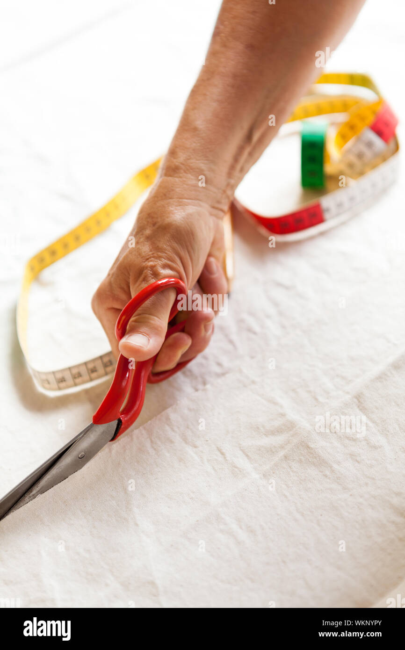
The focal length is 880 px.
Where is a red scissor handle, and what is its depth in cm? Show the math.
Pixel: (142, 370)
Endpoints: (113, 438), (166, 278)
Size in the image = √((166 - 113)² + (438 - 278)²) = 169 px
True size ≈ 12.9 cm
Depth = focal length · true size / size in the image = 880 · 12.9 / 169 = 67.2 cm
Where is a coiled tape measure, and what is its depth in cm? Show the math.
Pixel: (318, 161)
Endpoints: (19, 333), (396, 119)
Size in the image = √((396 - 19)² + (333 - 119)²) = 434 px
True size ≈ 41.4 cm
Depth = focal length · true size / size in the image = 880 · 41.4 / 434 = 83.9 cm
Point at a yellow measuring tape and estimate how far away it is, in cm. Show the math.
Pixel: (147, 176)
Endpoints: (19, 333), (378, 91)
Size in the image = √((378 - 19)² + (333 - 91)²) = 433 px
True size ≈ 42.2 cm
Depth = focal length · true size / size in the image = 880 · 42.2 / 433 = 85.8 cm
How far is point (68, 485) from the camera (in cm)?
67.6
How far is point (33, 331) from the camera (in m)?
0.773
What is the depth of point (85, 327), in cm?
77.1
